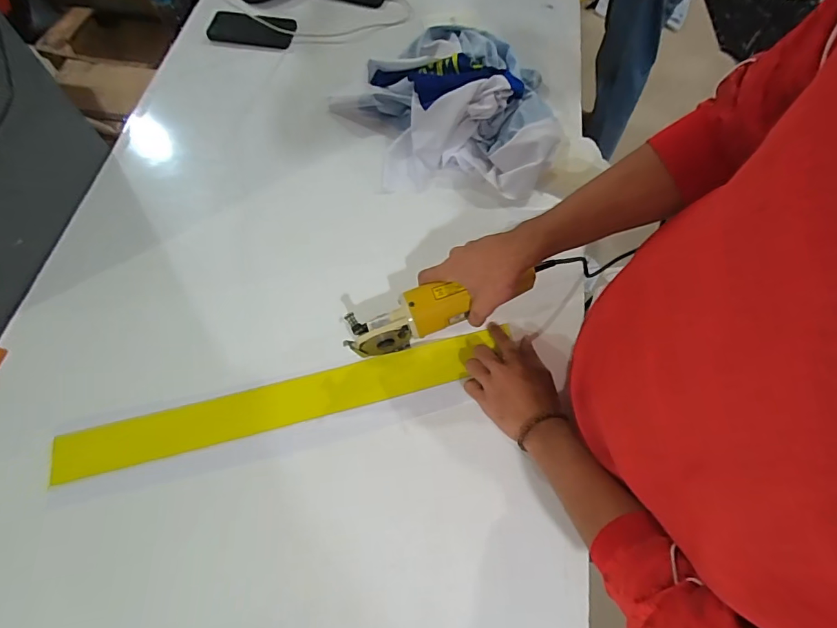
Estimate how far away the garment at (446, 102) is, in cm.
73.6
